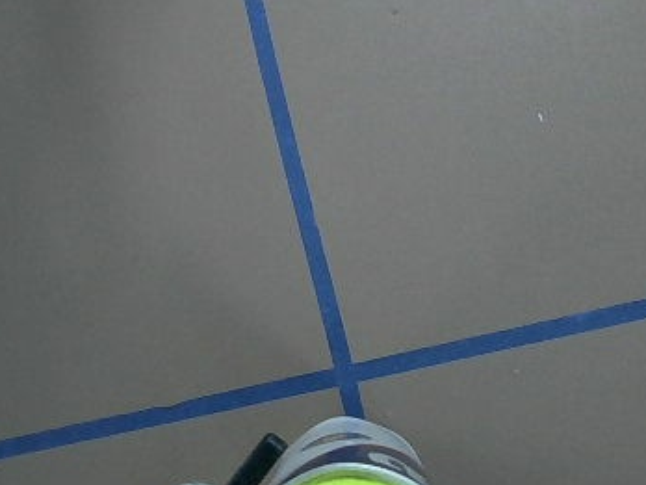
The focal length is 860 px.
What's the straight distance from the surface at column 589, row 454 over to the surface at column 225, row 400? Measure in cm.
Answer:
approximately 19.0 cm
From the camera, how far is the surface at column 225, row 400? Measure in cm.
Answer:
approximately 45.7 cm
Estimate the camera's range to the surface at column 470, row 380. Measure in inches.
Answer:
approximately 17.9 in
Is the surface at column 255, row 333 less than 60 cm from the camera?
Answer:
yes
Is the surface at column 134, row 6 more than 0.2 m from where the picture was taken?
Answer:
yes
